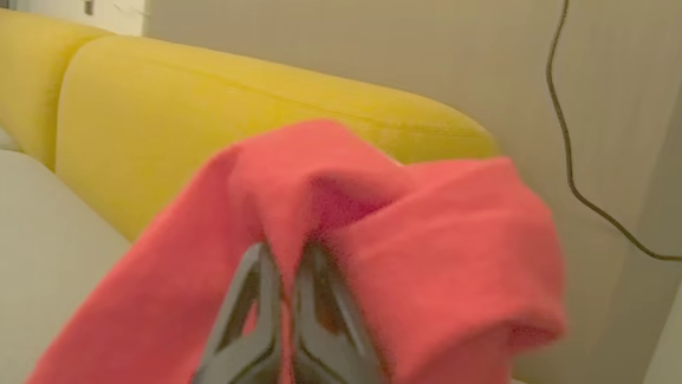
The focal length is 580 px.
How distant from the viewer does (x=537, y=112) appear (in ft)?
2.58

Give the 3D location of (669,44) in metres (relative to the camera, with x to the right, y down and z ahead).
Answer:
(0.365, -0.166, 0.676)

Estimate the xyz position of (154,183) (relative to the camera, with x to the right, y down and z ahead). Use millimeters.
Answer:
(-308, -14, 924)

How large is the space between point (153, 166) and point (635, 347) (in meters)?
0.75

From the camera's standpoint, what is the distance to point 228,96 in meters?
0.82

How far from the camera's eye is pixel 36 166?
1.21 m

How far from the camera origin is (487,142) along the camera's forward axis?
751 millimetres

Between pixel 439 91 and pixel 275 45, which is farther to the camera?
pixel 275 45

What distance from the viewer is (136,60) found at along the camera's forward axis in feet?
3.48

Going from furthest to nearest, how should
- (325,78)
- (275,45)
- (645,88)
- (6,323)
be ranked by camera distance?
(275,45)
(325,78)
(645,88)
(6,323)

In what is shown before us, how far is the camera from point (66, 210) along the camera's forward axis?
38.49 inches

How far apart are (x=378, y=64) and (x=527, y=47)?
0.27 meters

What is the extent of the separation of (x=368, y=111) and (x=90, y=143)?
700 mm

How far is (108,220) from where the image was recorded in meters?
1.04

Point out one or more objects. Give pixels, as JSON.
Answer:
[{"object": "red garment", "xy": [427, 233]}, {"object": "dark cable", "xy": [563, 125]}]

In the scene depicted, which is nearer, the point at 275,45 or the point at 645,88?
the point at 645,88

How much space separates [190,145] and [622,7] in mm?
599

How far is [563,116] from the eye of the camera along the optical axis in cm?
75.9
